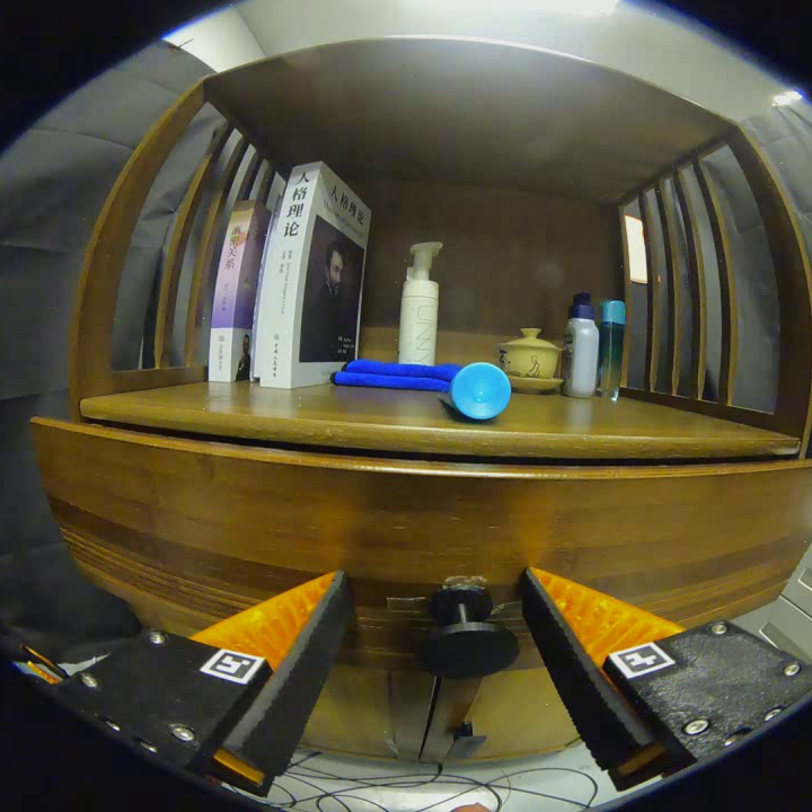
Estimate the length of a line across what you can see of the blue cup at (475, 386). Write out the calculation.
Actual size: about 3.2 cm
Edge pixels: (457, 373), (504, 409)
Apparent size = sqrt((504 - 457)^2 + (409 - 373)^2) = 59 px
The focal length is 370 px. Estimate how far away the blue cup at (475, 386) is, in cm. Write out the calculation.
Distance = focal length * actual size / apparent size = 370 * 3.2 / 59 = 20.1 cm
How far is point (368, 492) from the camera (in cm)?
14.2
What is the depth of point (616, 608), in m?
0.100
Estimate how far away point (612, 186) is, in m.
0.392
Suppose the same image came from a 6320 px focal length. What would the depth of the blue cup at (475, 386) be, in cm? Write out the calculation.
Distance = focal length * actual size / apparent size = 6320 * 3.2 / 59 = 342.8 cm
